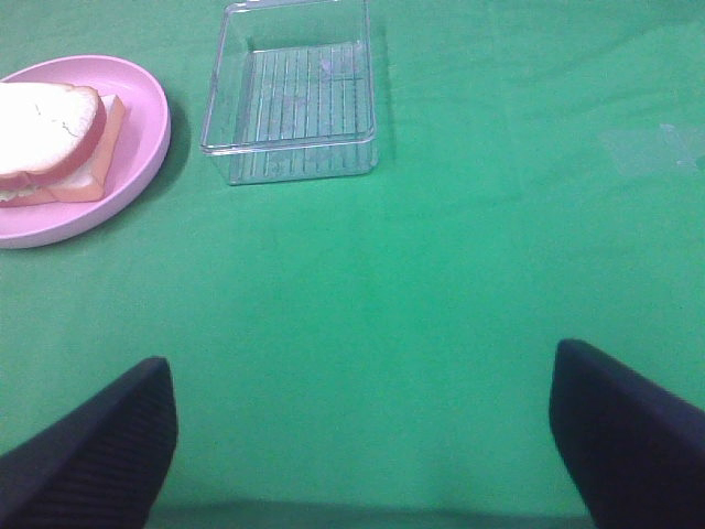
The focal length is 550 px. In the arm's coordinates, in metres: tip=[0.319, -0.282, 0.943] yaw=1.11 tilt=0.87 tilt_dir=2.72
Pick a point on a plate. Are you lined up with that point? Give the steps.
Plate: at (40, 225)
Spot straight below the gripper: (360, 488)
Offset right in the picture ≈ -0.246 m
Offset up in the picture ≈ 0.192 m
Picture right, in the arm's axes = (cos(yaw), sin(yaw)) = (cos(1.11), sin(1.11)) = (0.445, 0.896)
Picture up, in the arm's axes = (-sin(yaw), cos(yaw)) = (-0.896, 0.445)
Move = offset right × picture right + offset up × picture up = -0.246 × (0.445, 0.896) + 0.192 × (-0.896, 0.445) = (-0.282, -0.135) m
Target = tip + move = (0.319, -0.282) + (-0.282, -0.135) = (0.037, -0.417) m
Length of the move = √((-0.282)² + (-0.135)²) = 0.313 m
Lined up (within 0.02 m)? 0.313 ≥ 0.02, so no
